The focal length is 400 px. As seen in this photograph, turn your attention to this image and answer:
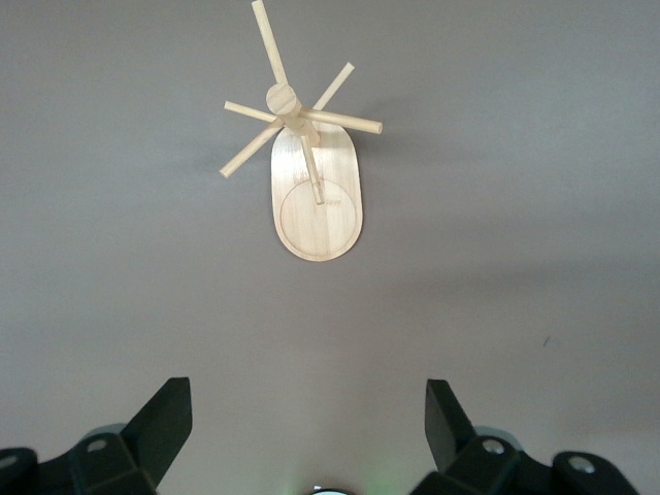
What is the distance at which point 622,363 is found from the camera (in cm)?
65.3

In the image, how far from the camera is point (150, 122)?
2.027 feet

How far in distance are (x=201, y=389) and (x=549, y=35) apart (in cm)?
78.3

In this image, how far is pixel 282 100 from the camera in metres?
0.324

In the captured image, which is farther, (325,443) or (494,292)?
(325,443)

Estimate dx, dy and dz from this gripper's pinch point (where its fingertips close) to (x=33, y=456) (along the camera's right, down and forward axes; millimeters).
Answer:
(-65, -11, -64)

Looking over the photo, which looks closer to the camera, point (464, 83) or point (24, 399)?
point (464, 83)

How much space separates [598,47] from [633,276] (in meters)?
0.353

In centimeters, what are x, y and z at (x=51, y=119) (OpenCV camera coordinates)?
(-44.3, -20.9, 62.2)

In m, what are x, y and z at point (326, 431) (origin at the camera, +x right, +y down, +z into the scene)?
(-0.012, 0.313, 0.694)

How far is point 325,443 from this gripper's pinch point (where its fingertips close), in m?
0.600

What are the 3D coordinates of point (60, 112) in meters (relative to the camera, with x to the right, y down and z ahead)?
(-0.427, -0.218, 0.620)

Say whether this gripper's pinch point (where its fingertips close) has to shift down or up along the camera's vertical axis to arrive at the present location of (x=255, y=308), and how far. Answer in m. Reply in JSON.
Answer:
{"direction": "down", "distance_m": 0.032}

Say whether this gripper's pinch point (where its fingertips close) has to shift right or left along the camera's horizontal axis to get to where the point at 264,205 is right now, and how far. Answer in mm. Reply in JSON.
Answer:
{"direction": "left", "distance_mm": 98}

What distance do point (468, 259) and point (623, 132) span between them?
29.5 centimetres

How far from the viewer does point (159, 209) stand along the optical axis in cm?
64.0

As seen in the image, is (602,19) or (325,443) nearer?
(602,19)

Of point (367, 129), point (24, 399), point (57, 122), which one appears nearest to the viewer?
point (367, 129)

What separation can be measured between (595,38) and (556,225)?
274 millimetres

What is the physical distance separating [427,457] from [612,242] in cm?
46.9

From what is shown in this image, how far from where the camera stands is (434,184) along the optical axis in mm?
618

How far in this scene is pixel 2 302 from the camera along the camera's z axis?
67.4 cm

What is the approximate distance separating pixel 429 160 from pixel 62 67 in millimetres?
582

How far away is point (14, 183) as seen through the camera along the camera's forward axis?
64.0 centimetres

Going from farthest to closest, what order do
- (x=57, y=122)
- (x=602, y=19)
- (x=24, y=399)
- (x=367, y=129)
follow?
(x=24, y=399)
(x=57, y=122)
(x=602, y=19)
(x=367, y=129)

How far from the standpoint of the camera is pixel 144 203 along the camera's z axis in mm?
639

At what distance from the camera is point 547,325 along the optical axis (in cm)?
64.8
